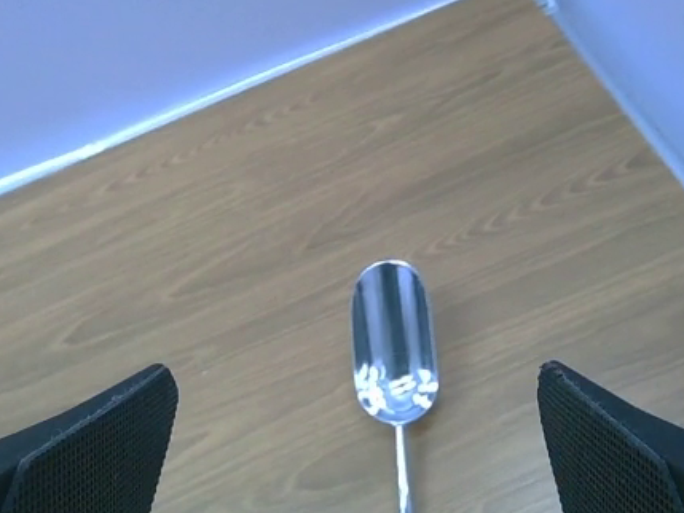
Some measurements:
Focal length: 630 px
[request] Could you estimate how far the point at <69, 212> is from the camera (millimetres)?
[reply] about 686 millimetres
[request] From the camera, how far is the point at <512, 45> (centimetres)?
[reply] about 63.3 centimetres
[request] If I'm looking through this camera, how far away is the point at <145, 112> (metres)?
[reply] about 0.736 metres
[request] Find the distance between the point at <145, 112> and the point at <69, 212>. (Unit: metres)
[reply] about 0.145 metres
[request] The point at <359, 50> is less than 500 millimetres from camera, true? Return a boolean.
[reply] false
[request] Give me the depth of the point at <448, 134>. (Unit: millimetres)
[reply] about 594 millimetres
